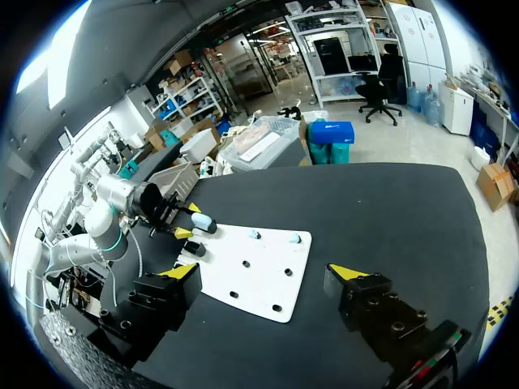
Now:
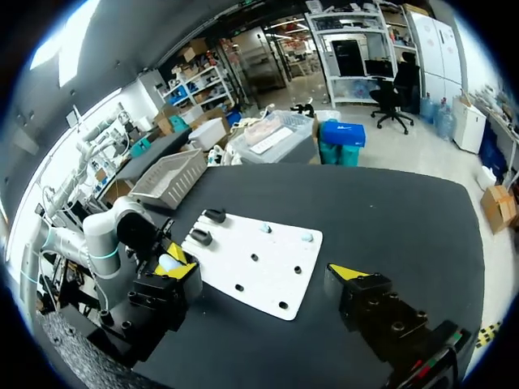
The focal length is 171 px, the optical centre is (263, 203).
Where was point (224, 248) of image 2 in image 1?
[217, 258]
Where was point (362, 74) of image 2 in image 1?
[346, 71]
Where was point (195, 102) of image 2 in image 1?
[185, 115]
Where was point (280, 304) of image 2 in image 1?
[274, 307]
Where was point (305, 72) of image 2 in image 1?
[290, 75]
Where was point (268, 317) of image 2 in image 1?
[263, 320]
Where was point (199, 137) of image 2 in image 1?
[190, 150]
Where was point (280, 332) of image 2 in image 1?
[277, 334]
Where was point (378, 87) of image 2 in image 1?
[363, 82]
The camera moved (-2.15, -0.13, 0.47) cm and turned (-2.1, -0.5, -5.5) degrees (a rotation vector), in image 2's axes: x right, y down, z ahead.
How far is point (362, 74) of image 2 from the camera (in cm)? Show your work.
Same point in image 1: (346, 71)
Lens distortion: too large to triangulate
Depth ≈ 172.5 cm
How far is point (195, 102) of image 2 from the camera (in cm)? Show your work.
Same point in image 1: (185, 115)
Lens distortion: too large to triangulate
Depth ≈ 336.2 cm
